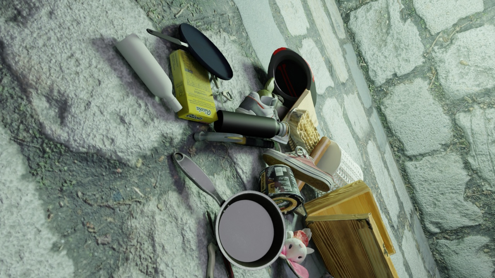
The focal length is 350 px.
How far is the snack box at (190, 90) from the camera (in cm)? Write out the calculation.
Edges: (183, 50), (193, 121)
Physical size ≈ 18.4 cm
Size in pixels = √((193 − 183)² + (121 − 50)²) = 72 px
Distance from the camera = focal length × physical size / size in pixels = 350 × 18.4 / 72 = 89.4 cm
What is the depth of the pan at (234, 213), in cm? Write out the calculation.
Edges: (184, 154), (243, 269)
Physical size ≈ 31.1 cm
Size in pixels = √((243 − 184)² + (269 − 154)²) = 129 px
Distance from the camera = focal length × physical size / size in pixels = 350 × 31.1 / 129 = 84.4 cm
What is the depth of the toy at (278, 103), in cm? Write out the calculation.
Edges: (266, 82), (282, 119)
Physical size ≈ 13.7 cm
Size in pixels = √((282 − 266)² + (119 − 82)²) = 40 px
Distance from the camera = focal length × physical size / size in pixels = 350 × 13.7 / 40 = 119.9 cm
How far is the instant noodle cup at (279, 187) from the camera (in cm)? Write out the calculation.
Edges: (269, 166), (289, 214)
Physical size ≈ 15.4 cm
Size in pixels = √((289 − 269)² + (214 − 166)²) = 52 px
Distance from the camera = focal length × physical size / size in pixels = 350 × 15.4 / 52 = 103.7 cm
